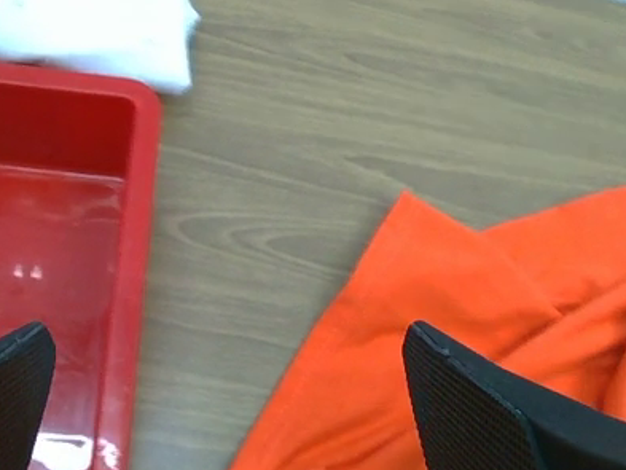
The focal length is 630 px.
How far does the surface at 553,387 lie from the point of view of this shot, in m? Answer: 0.392 m
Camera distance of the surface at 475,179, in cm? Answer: 46.1 cm
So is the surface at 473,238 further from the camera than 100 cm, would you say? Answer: no
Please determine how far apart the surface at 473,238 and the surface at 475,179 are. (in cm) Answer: 6.3 cm
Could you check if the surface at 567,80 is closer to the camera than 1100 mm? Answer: yes
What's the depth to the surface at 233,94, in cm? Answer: 44.1 cm
